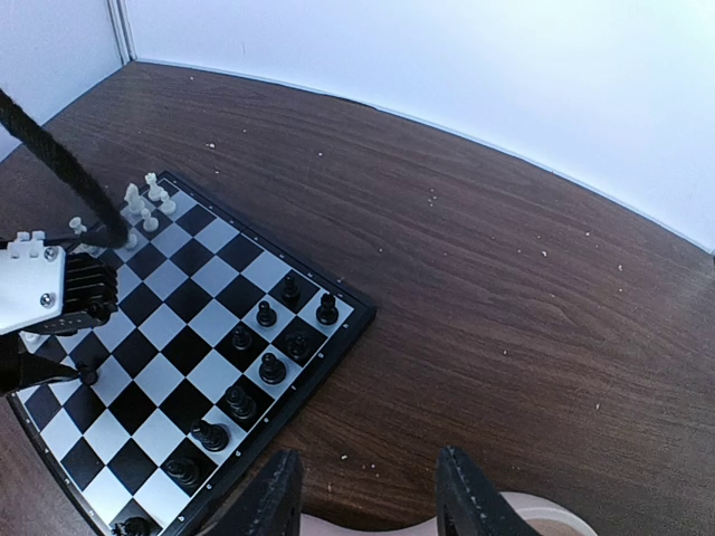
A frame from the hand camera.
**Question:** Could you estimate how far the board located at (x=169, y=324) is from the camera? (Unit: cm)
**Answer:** about 27.5 cm

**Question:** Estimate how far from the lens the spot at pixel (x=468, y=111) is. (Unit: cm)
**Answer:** about 49.1 cm

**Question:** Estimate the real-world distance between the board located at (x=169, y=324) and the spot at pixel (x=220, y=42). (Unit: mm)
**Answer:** about 510 mm

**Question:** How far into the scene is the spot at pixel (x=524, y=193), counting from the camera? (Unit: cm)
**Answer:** about 43.9 cm

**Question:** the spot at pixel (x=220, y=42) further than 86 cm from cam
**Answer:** no

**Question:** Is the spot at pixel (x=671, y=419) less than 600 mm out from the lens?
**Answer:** yes

